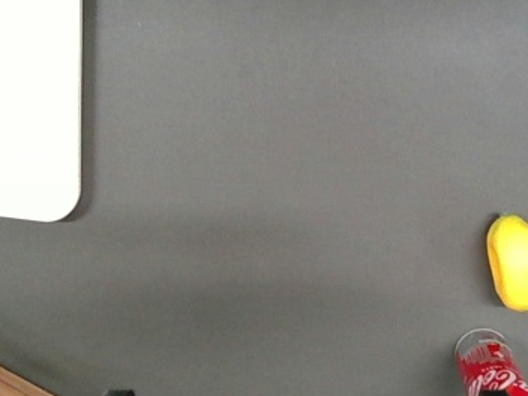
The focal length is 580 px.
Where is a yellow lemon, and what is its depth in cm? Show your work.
Position in the image: (512, 239)
Opposite edges: (507, 215), (524, 311)
Size in the image = √((524 - 507)² + (311 - 215)²) = 97 px
True size ≈ 8.4 cm
Distance from the camera = focal length · true size / size in the image = 580 · 8.4 / 97 = 50.2 cm
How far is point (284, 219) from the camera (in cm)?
53.5
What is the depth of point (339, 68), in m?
0.504
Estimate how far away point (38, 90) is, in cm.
52.1
